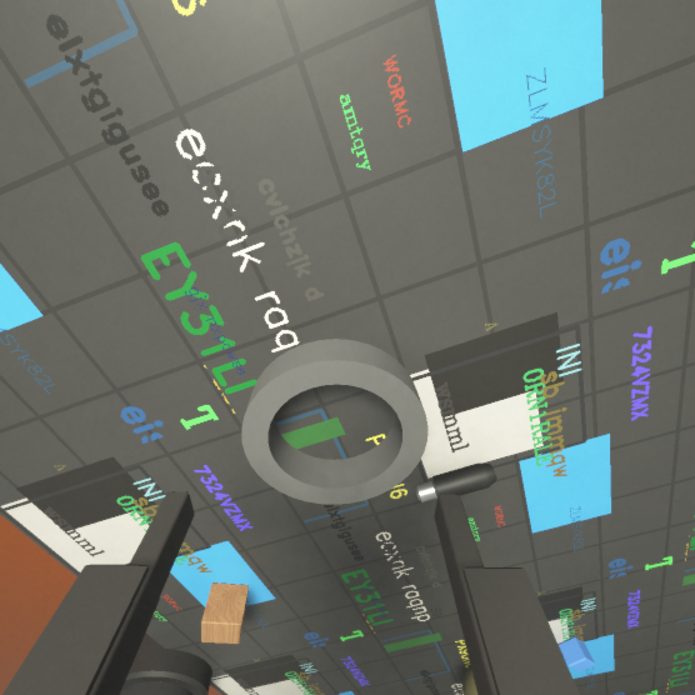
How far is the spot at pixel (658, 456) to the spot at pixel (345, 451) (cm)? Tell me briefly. Close to 22.0 cm.
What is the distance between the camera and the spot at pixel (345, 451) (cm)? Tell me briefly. 24.3 cm or so.
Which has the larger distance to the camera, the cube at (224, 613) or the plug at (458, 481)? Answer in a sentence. The cube is more distant.
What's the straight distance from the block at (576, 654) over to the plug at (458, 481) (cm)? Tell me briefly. About 28.9 cm, straight-line.
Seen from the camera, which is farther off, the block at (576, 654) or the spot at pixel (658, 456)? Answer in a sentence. The more distant is the block at (576, 654).
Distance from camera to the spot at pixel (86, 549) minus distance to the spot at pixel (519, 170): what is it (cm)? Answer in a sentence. It's 10.9 cm deeper.
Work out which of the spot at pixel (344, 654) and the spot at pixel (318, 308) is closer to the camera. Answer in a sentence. The spot at pixel (318, 308) is closest.
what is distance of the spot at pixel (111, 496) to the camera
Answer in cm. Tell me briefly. Approximately 25.3 cm.
